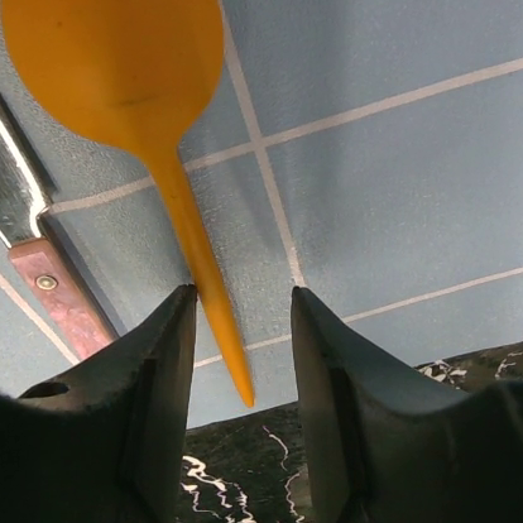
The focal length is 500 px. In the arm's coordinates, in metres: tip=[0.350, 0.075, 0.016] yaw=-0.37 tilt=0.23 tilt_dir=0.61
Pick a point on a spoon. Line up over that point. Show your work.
Spoon: pixel (111, 19)
Going straight down, the gripper lands at: (238, 277)
Offset right in the image ≈ -0.024 m
Offset up in the image ≈ 0.082 m
Image right, in the arm's axes = (cos(yaw), sin(yaw)) = (cos(-0.37), sin(-0.37)) = (0.932, -0.362)
Image up, in the arm's axes = (-sin(yaw), cos(yaw)) = (0.362, 0.932)
Move = offset right × image right + offset up × image up = -0.024 × (0.932, -0.362) + 0.082 × (0.362, 0.932) = (0.007, 0.085) m
Target = tip + move = (0.350, 0.075) + (0.007, 0.085) = (0.357, 0.160) m
Length of the move = √(0.007² + 0.085²) = 0.085 m
Lined up already (within 0.02 m)? 0.085 ≥ 0.02, so no
